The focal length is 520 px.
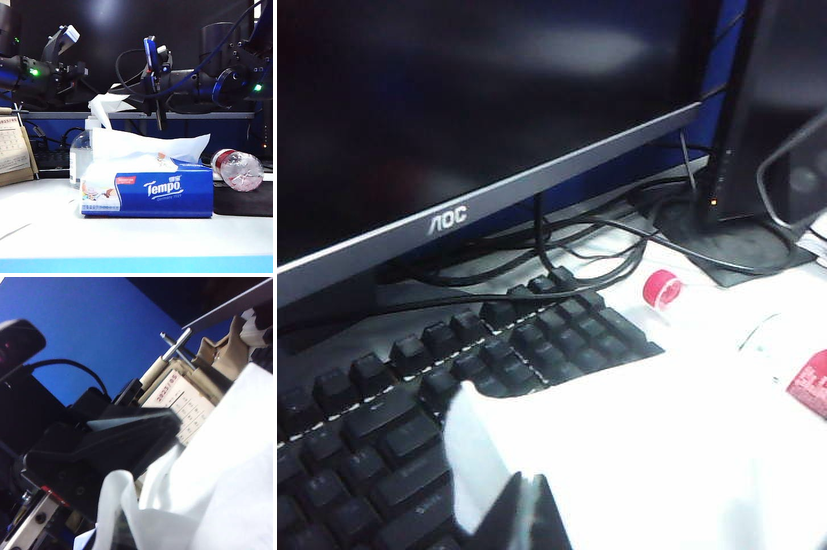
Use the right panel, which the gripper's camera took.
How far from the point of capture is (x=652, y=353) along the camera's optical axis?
0.326 meters

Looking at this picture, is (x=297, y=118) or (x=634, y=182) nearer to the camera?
(x=297, y=118)

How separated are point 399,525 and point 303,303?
14.5 cm

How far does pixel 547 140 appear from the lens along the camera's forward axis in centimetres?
29.6

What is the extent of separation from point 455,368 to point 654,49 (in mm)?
250

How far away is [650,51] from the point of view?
13.91 inches

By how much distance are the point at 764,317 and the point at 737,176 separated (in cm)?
14.0

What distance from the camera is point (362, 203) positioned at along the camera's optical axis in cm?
21.3

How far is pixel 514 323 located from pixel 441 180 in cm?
12.5

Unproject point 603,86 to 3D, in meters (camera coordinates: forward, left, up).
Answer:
(0.322, -0.032, 0.117)

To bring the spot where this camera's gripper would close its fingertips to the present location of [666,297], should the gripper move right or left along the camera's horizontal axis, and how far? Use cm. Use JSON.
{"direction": "right", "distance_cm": 9.5}

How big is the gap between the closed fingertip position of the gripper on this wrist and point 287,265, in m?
0.144

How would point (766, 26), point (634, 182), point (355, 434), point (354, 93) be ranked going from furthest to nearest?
point (634, 182) > point (766, 26) > point (355, 434) > point (354, 93)

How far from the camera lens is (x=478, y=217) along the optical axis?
0.887 feet

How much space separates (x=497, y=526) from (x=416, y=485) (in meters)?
0.179

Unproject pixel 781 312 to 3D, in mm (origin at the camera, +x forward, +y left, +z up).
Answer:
(458, -206, -33)

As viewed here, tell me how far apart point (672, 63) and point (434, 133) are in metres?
0.231

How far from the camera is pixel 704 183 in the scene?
498 mm

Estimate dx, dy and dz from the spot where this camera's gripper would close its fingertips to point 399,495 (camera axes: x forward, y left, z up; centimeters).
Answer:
(14.1, 6.4, -6.0)

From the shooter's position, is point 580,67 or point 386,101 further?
point 580,67

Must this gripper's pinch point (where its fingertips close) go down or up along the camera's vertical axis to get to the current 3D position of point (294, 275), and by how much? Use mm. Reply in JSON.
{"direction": "up", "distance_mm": 38}

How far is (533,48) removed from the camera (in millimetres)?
258

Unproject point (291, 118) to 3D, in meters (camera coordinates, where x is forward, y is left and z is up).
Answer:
(0.178, 0.086, 0.052)

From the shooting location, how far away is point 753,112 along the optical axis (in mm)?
449

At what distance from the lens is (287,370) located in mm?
319

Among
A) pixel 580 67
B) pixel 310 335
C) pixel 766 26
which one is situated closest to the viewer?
pixel 580 67

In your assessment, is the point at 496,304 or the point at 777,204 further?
the point at 496,304
